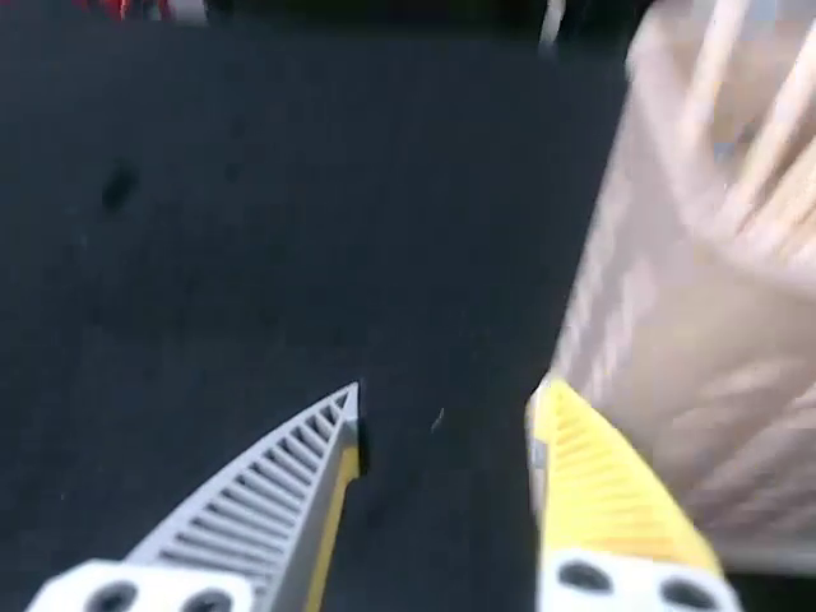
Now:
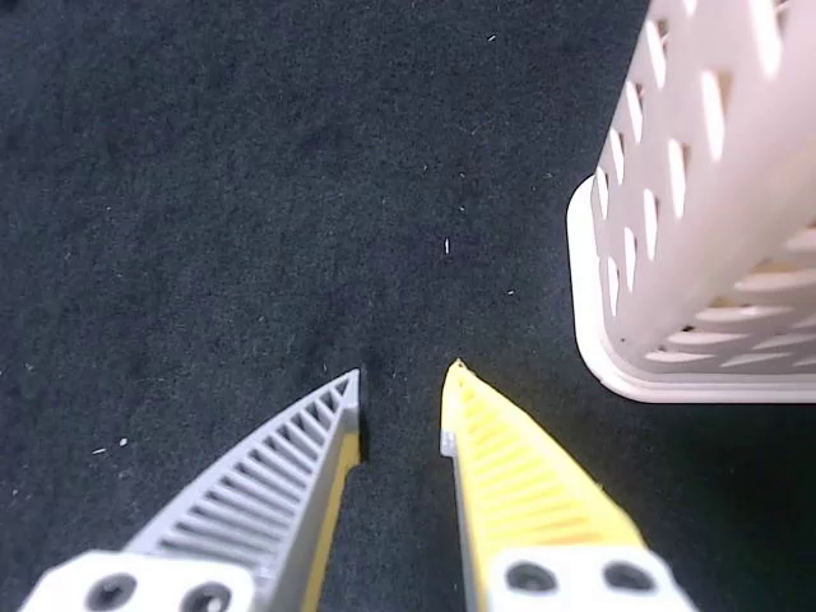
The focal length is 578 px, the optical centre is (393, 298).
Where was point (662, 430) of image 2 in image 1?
hidden
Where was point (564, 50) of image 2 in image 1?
[535, 280]
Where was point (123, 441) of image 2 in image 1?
hidden
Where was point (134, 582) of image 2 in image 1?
on the gripper
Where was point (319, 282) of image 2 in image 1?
hidden
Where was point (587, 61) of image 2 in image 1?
[552, 290]
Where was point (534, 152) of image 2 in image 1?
[511, 354]
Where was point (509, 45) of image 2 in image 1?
[495, 271]
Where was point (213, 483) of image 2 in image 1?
on the gripper
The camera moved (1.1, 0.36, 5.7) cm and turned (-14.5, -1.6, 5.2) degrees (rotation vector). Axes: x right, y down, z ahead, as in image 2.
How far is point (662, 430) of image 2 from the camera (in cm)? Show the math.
In image 1: hidden, so can't triangulate
Depth ≈ 15.5 cm
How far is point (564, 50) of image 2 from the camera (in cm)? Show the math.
In image 1: (535, 280)
Lens distortion: small
Without the rotation = (535, 280) rotated by (14.5, 1.6, -5.2) degrees = (550, 114)
Parallax in y = 114 − 50 = 64 px
Pixels from centre = 114 − 298 = -184 px
Depth = (focal length × move down − pixels from centre × move ahead) / parallax = (578 × 0.36 − (-184) × 5.7) / 64 = (208.08 − (-1048.8)) / 64 = 1256.88 / 64 = 19.6 cm
